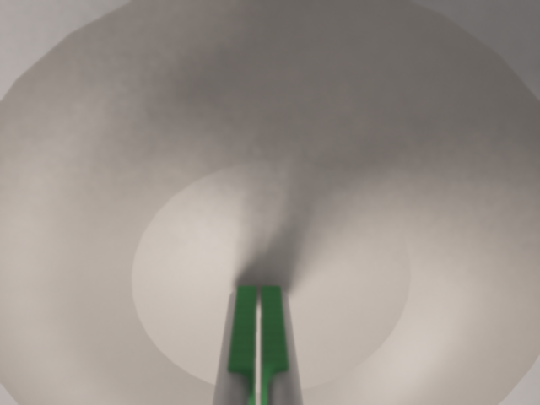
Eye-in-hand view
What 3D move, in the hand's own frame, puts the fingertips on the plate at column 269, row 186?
0.3 centimetres right, 3.3 centimetres up, 0.5 centimetres forward.
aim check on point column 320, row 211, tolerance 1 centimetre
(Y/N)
N.
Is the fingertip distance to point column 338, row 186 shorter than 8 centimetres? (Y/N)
Y.
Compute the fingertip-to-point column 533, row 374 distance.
About 11.3 centimetres.
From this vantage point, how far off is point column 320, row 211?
About 7.1 centimetres.
